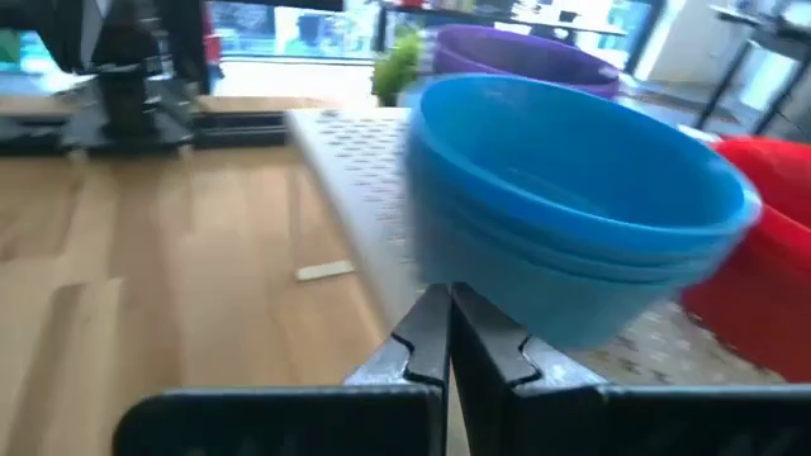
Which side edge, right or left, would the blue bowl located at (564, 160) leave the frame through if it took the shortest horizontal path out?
right

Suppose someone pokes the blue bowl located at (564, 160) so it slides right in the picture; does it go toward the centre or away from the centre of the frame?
away from the centre

